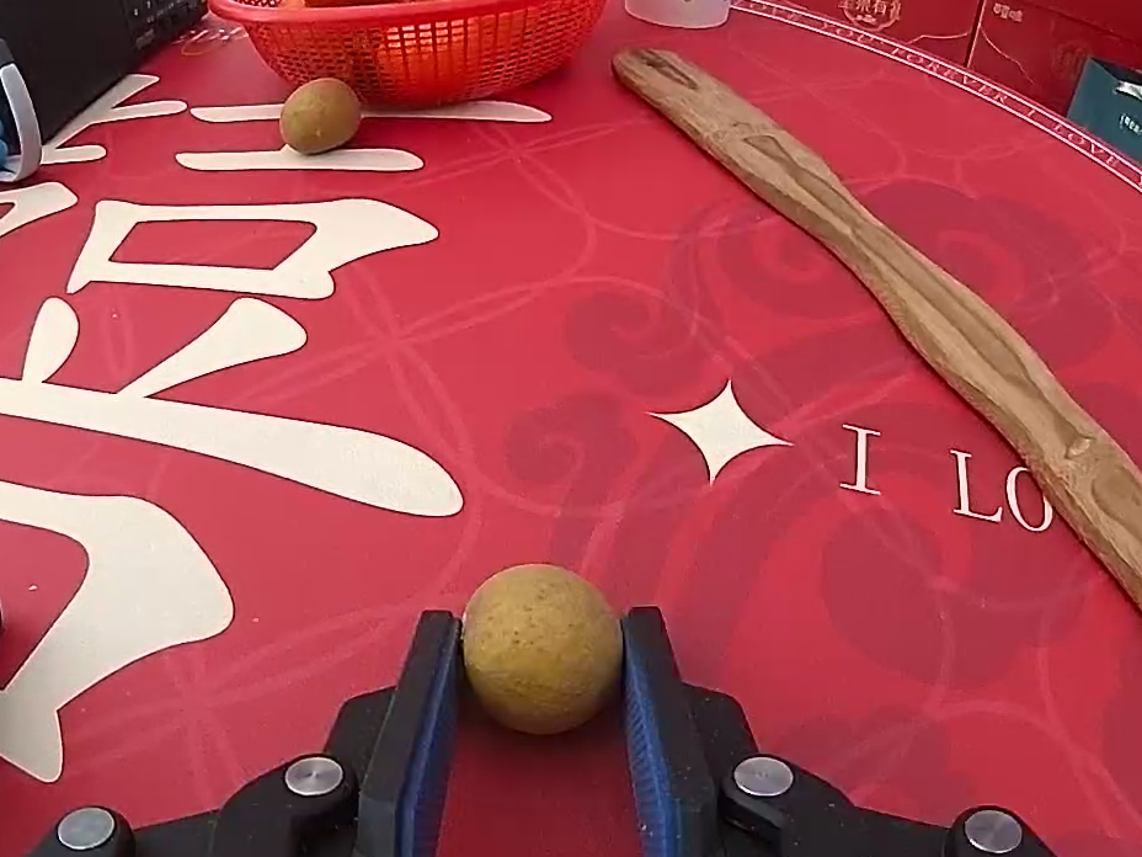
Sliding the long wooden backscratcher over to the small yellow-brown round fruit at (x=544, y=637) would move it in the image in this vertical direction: down.
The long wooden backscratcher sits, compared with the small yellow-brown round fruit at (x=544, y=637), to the right in the photo.
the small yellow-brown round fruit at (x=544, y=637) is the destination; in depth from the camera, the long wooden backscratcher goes closer
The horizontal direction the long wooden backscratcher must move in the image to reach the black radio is left.
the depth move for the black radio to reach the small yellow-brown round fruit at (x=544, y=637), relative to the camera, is closer
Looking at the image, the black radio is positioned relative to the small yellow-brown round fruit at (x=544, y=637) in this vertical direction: up.
